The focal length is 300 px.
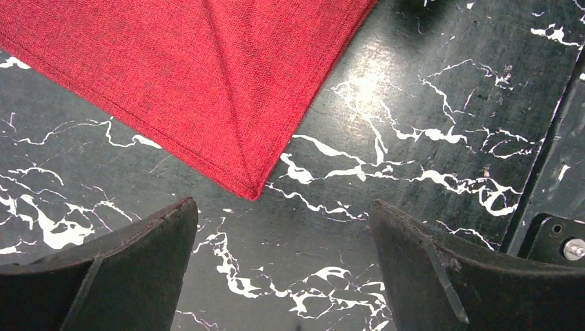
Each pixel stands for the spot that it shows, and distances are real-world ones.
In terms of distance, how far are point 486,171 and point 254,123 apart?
7.54 inches

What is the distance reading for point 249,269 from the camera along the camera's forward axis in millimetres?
246

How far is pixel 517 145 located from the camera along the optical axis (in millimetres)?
240

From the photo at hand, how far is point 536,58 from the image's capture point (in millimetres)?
229

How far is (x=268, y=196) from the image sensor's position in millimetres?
237

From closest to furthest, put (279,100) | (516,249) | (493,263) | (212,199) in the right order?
(493,263), (279,100), (212,199), (516,249)

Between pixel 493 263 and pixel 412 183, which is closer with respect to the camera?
pixel 493 263

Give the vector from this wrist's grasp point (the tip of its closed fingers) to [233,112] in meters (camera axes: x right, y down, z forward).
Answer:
(-0.037, -0.059, 0.068)

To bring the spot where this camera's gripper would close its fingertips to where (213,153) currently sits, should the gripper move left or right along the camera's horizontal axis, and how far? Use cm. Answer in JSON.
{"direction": "left", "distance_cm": 5.3}

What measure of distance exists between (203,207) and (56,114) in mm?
128

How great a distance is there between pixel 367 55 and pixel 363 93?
28mm

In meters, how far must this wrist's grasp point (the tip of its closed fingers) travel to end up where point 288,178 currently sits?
0.09

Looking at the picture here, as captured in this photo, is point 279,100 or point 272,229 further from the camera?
point 272,229

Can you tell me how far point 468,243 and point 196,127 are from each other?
18.8cm

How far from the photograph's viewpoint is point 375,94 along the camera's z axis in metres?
0.23

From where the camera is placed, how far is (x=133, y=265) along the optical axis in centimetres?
8.7

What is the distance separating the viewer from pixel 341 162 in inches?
9.26

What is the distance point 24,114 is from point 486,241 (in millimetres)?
380

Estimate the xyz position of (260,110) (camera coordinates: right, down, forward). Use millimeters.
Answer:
(-19, -41, 215)

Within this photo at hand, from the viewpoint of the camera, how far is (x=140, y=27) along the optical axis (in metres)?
0.21

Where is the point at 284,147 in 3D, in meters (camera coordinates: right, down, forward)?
(-0.002, -0.015, 0.218)

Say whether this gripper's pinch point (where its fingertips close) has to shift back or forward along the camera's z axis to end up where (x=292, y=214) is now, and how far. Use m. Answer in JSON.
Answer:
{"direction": "forward", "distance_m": 0.091}

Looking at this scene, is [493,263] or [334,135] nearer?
[493,263]

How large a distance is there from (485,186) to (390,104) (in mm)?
107

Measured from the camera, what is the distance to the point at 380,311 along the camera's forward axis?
25.9 centimetres

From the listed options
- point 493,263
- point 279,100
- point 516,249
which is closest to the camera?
point 493,263

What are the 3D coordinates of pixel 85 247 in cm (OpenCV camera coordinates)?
(-5.8, 2.3, 8.5)
